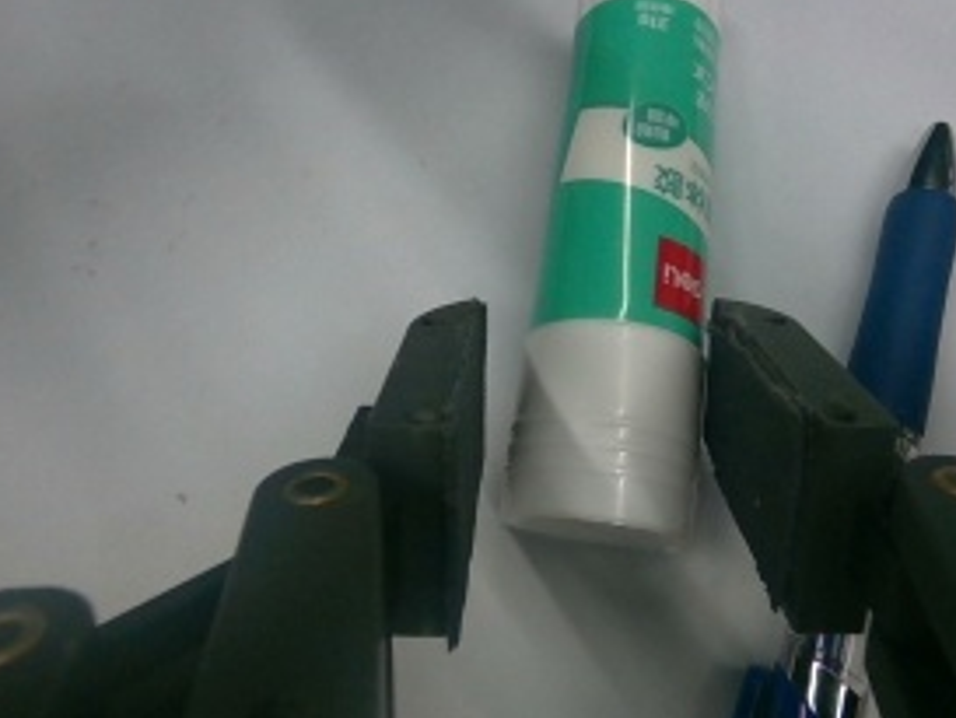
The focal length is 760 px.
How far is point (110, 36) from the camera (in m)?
0.162
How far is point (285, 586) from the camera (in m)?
0.055
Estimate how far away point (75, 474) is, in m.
0.126
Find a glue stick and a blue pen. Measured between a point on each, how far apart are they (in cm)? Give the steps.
Glue stick: at (628, 229), depth ≈ 10.3 cm
Blue pen: at (898, 295), depth ≈ 11.1 cm
Offset in the image plane ≈ 4.2 cm
Depth offset = 11.1 - 10.3 = 0.8 cm
Total distance = √(offset in the image plane² + depth offset²) = √(4.2² + 0.8²) = 4.3 cm
